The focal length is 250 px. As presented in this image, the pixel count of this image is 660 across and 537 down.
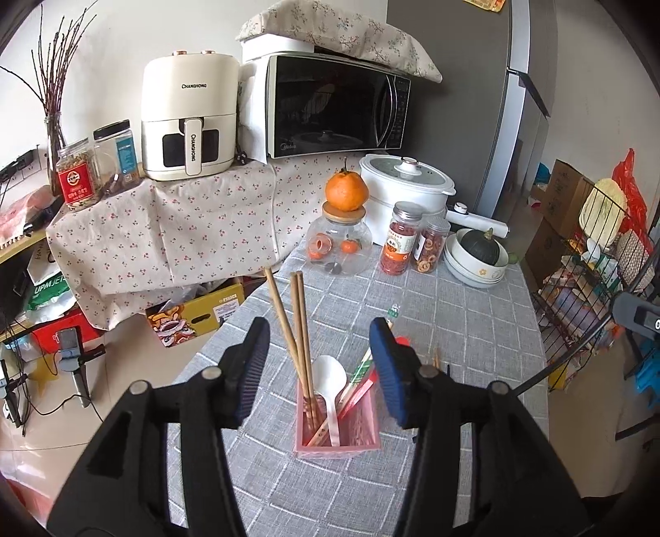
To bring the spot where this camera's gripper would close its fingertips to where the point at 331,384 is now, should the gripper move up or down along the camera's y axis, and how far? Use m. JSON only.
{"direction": "down", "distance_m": 0.084}

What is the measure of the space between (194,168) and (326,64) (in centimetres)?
37.1

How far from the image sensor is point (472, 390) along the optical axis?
0.067m

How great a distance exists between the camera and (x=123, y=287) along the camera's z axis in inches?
18.62

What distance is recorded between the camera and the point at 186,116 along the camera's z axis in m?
0.406

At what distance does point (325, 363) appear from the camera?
21.1 centimetres

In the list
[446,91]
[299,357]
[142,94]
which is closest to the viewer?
[299,357]

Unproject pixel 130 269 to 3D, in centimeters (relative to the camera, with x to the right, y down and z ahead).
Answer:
(-44.2, 2.3, 47.8)

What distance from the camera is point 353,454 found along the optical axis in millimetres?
221

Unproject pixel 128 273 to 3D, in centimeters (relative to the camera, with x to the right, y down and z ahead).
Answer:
(-44.8, 3.1, 47.7)

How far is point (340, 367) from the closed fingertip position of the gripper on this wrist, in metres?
0.111

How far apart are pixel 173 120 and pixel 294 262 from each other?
401 millimetres

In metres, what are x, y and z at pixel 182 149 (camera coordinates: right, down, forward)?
(-0.285, -0.232, 0.441)

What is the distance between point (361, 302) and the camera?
1.484ft

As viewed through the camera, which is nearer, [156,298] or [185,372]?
[185,372]

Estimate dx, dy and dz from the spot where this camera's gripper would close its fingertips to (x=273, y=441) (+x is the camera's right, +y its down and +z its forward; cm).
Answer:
(-5.6, 18.8, 12.1)

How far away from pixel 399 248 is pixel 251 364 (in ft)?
1.434

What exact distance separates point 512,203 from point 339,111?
2.933 feet

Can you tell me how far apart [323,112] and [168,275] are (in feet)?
1.765

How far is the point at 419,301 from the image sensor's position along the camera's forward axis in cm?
46.2

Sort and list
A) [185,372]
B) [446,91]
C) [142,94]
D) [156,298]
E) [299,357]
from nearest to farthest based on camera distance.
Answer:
[299,357]
[185,372]
[142,94]
[156,298]
[446,91]

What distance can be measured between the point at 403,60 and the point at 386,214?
0.456 metres

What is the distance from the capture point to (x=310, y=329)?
0.399m

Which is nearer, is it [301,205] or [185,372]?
[185,372]

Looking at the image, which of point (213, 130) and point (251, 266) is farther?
point (251, 266)

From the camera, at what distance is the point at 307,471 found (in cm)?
22.3

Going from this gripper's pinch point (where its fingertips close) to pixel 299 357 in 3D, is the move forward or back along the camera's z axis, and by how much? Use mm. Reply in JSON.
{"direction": "forward", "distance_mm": 71}
